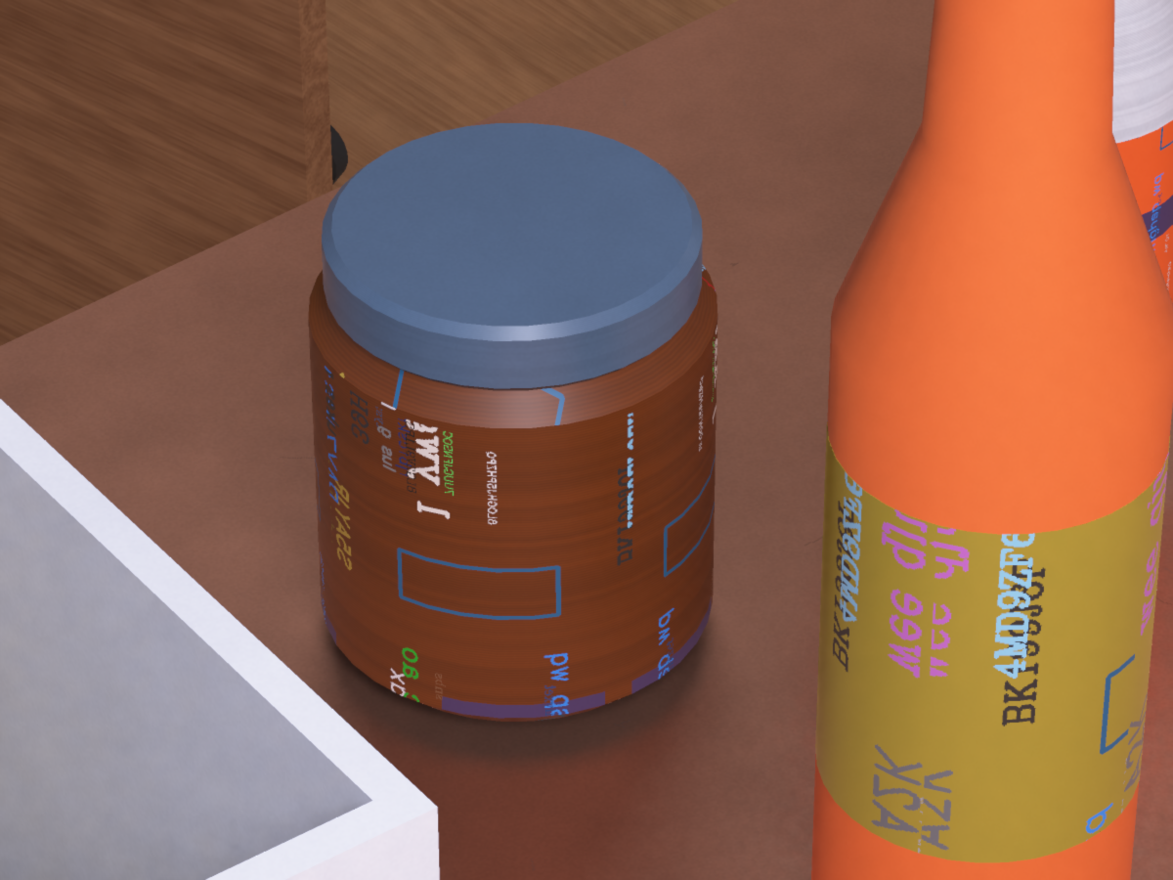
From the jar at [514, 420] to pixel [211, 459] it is 0.138 meters.
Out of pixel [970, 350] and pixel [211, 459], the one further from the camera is pixel [211, 459].
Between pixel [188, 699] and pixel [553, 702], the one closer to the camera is pixel [188, 699].
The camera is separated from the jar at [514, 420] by 0.902 meters.
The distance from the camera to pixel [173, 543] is 0.999 meters.
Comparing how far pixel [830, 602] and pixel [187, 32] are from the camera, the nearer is pixel [830, 602].
